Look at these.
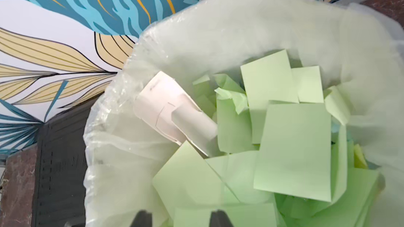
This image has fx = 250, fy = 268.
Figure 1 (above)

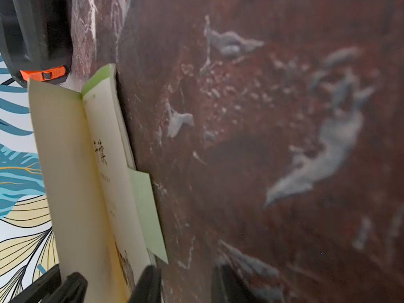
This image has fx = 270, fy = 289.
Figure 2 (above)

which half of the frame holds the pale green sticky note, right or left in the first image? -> Right.
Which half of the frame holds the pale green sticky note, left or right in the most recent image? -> Left.
